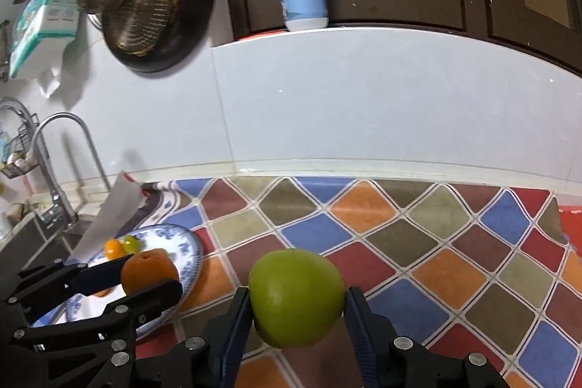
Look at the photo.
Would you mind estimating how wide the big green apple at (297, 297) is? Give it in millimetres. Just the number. 41
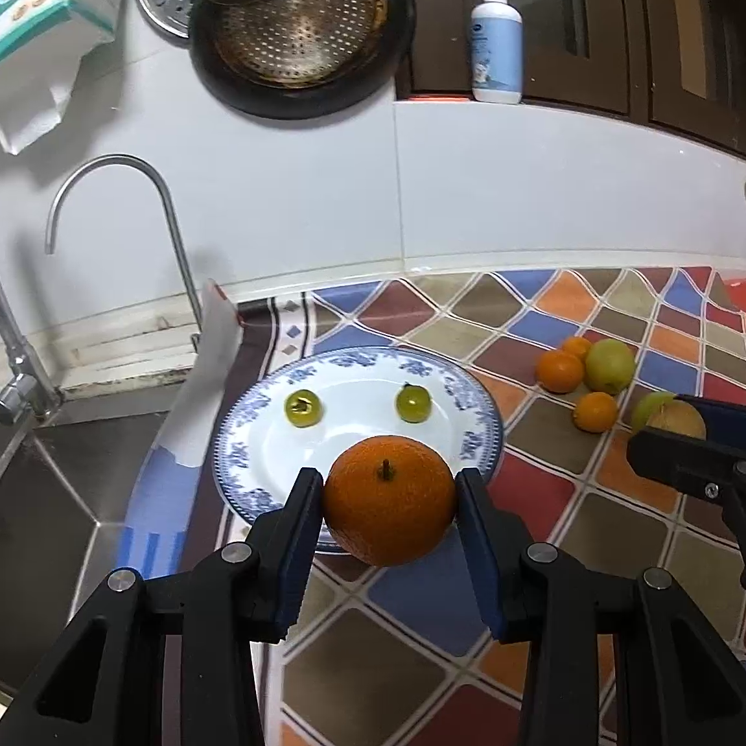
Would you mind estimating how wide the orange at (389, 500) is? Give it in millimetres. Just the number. 38
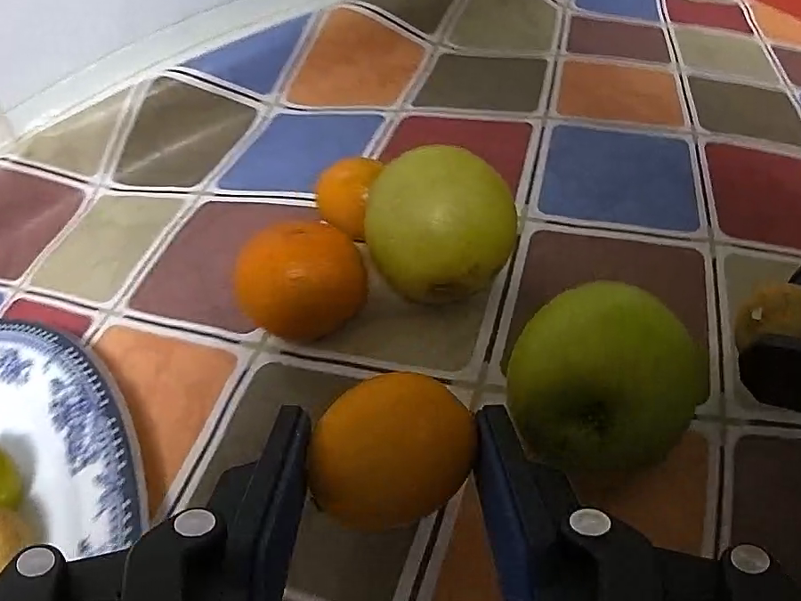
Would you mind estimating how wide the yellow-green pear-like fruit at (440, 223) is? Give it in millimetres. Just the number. 48
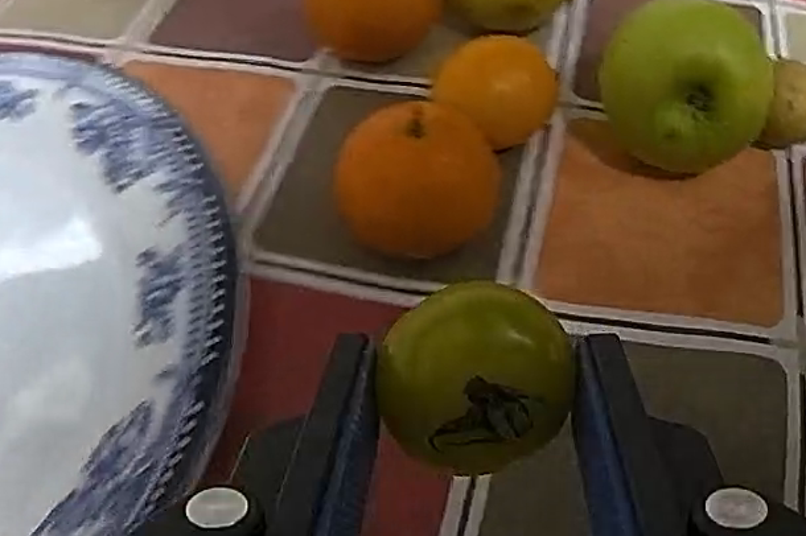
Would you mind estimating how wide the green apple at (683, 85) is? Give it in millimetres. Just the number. 49
